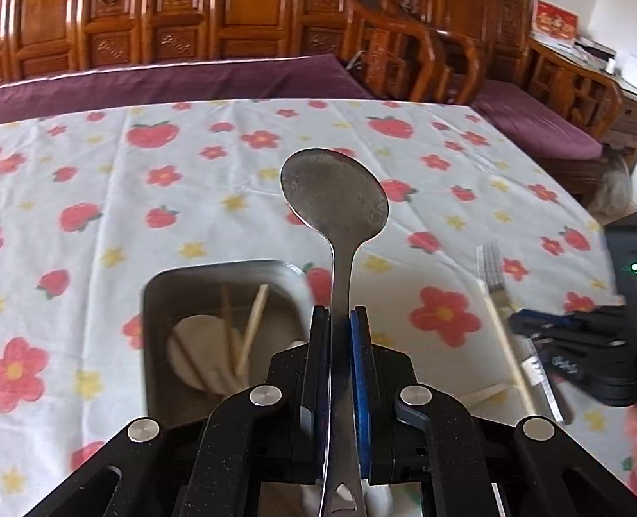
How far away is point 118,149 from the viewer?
0.48 meters

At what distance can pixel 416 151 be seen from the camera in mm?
575

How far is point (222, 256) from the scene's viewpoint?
1.218 ft

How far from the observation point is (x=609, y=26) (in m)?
1.32

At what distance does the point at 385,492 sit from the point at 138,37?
1.29m

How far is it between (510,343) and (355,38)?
1.12 meters

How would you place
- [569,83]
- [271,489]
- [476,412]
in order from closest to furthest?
[271,489] < [476,412] < [569,83]

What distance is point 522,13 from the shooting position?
1.26m

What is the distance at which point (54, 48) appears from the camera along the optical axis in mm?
919

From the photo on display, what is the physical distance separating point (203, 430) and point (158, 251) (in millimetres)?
319

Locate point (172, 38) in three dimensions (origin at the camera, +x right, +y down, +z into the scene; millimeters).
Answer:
(-471, -675, 1035)

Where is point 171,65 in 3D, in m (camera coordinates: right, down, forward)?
(-0.450, -0.567, 1.022)

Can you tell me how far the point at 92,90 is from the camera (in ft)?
2.84

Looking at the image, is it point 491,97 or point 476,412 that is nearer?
point 476,412

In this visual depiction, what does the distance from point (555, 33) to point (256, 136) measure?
161.7 cm

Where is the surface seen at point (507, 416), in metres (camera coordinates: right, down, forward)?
(0.152, 0.134, 0.280)

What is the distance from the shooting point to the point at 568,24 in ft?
4.26

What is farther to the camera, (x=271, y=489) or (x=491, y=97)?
(x=491, y=97)

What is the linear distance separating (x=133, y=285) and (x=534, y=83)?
1.64m

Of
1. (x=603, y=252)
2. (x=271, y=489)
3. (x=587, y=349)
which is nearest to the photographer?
(x=587, y=349)

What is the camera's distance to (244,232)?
0.40 m

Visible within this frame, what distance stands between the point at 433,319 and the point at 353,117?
0.41m

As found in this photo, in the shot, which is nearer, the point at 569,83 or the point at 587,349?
the point at 587,349
